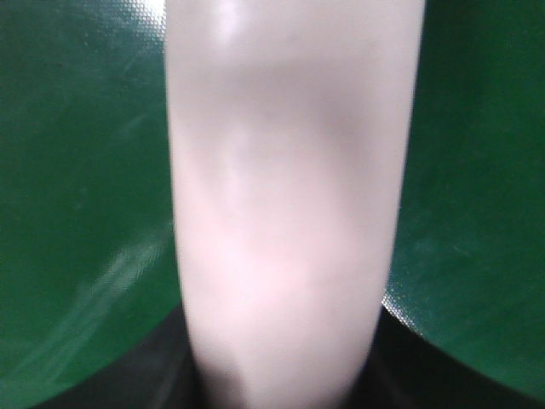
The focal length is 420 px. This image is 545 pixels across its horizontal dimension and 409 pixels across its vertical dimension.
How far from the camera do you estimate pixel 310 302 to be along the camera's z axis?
0.075 meters

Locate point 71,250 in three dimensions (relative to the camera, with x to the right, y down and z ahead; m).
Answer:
(-0.077, 0.023, 0.161)

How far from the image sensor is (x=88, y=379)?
69mm

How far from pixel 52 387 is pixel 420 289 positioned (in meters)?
0.165

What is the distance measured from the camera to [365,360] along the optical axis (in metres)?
0.073

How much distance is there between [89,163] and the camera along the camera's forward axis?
0.147 m

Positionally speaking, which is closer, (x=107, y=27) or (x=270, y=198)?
(x=270, y=198)

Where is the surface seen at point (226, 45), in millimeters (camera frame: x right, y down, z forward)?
(-7, -23, 66)

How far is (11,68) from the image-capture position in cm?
13.6

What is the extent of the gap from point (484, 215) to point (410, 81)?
0.289ft

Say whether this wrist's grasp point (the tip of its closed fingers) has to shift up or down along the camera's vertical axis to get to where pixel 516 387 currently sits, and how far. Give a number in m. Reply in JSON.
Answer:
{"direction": "down", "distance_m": 0.050}

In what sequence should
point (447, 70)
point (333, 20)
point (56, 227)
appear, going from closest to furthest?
point (333, 20)
point (447, 70)
point (56, 227)

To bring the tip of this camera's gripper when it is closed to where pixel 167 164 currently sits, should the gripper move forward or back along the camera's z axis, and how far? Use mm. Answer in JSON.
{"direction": "forward", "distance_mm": 24}

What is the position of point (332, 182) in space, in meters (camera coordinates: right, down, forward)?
(0.010, -0.001, 0.070)

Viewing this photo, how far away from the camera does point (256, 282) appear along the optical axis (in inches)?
2.94

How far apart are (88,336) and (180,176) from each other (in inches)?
5.24

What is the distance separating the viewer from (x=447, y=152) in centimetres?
13.7

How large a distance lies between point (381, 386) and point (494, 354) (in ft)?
0.428

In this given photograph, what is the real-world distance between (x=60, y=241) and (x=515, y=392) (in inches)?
5.96

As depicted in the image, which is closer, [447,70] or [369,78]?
[369,78]

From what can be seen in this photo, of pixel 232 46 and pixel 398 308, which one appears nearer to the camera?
pixel 232 46

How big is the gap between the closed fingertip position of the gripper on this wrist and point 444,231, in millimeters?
68

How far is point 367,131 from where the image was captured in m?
0.071

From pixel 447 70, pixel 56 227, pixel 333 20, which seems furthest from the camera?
pixel 56 227

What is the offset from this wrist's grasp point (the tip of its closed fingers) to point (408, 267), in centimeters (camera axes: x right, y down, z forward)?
(4.9, -0.2, 3.5)

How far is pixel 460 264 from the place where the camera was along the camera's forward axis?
153 mm
